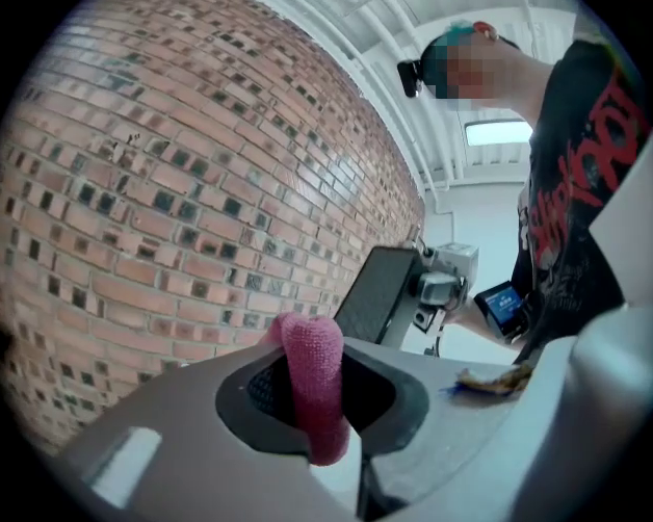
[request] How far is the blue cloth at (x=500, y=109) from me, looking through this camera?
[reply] Not found
[request] Find any cloth and give the pixel.
[reply] (x=314, y=385)
